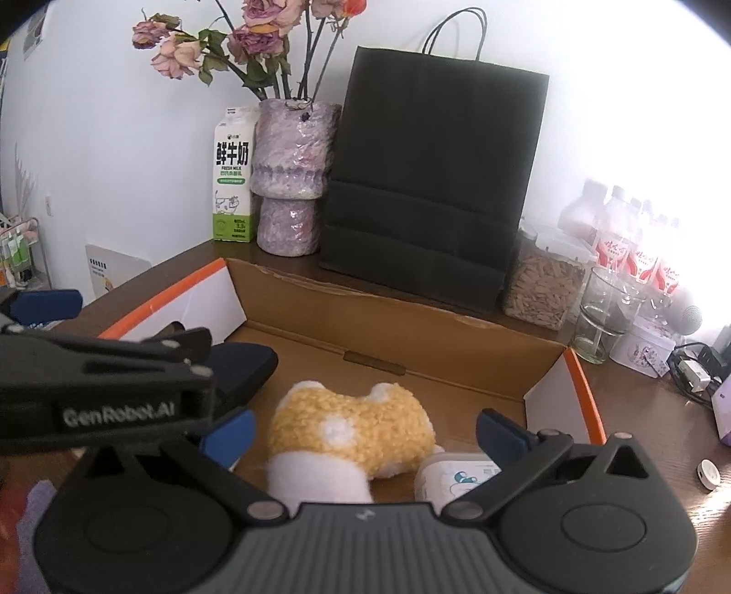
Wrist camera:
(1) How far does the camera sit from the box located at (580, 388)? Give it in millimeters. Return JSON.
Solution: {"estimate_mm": 214}
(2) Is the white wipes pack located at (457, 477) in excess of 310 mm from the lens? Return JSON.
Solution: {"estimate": false}
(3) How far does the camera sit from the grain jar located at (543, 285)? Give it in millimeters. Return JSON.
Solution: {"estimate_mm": 405}
